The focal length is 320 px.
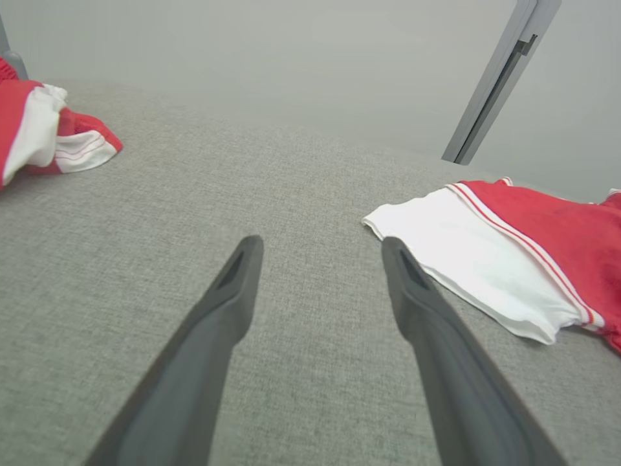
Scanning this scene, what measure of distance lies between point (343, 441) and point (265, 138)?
0.27m

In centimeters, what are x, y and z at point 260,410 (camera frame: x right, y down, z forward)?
(-2.1, 7.5, 13.7)

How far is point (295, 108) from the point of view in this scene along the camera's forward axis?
0.66 meters

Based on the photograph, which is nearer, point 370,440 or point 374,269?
point 370,440

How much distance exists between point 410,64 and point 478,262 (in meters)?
0.49

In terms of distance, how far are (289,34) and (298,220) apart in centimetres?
50.6

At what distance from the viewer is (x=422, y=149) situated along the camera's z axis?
0.67 meters

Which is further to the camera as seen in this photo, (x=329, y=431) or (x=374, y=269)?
(x=374, y=269)

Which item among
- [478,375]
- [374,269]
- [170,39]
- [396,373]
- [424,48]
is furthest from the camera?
[170,39]

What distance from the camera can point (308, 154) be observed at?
31.3 centimetres

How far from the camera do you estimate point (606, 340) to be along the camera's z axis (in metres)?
0.19

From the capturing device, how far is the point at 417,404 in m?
0.15

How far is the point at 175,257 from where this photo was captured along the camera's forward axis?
0.19 metres

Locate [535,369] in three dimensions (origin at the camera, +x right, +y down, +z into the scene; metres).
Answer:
(0.124, 0.076, 0.166)

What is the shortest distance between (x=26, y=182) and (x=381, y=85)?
0.57m

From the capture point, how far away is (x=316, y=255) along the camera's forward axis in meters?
0.20

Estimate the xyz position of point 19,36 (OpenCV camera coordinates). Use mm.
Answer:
(-644, -434, 689)

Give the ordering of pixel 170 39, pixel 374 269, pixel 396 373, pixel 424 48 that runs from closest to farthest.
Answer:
pixel 396 373
pixel 374 269
pixel 424 48
pixel 170 39

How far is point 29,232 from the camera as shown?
0.18 m

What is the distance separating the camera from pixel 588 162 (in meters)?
0.61

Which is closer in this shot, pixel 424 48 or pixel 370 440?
pixel 370 440

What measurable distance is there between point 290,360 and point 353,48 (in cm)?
58.9

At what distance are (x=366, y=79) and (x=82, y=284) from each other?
1.928 ft
